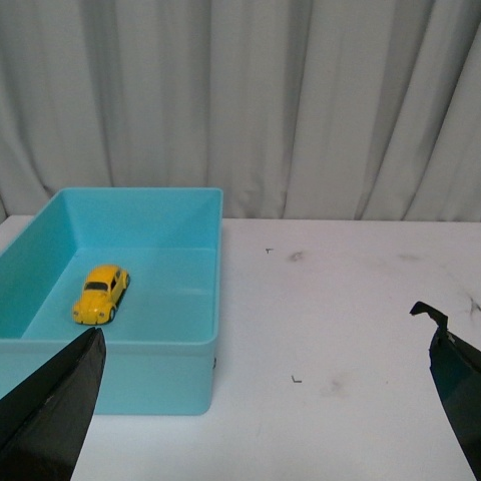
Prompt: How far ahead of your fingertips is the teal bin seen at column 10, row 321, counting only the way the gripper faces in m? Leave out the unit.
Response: 0.256

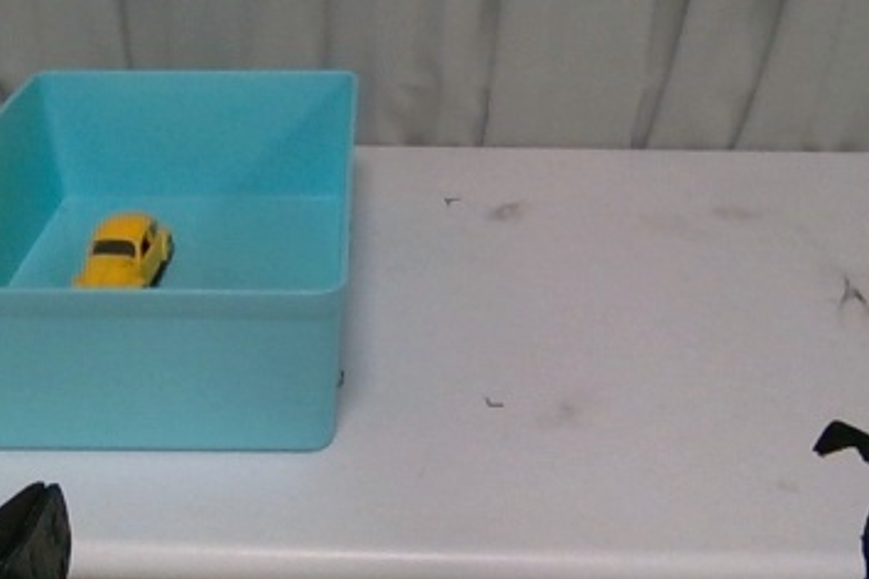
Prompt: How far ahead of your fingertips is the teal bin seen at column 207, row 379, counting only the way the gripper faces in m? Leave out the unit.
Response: 0.307

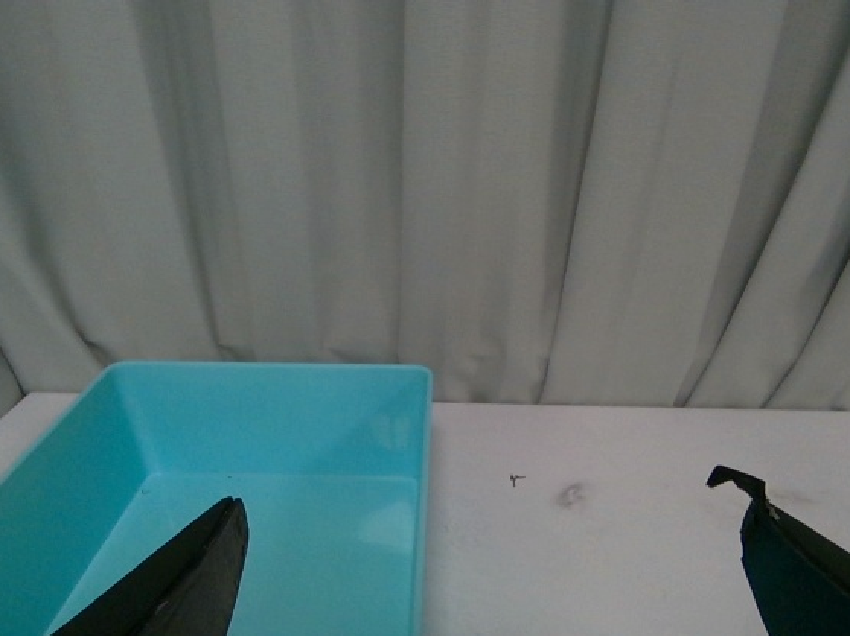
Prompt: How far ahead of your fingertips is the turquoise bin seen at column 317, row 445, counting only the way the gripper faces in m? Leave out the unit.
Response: 0.310

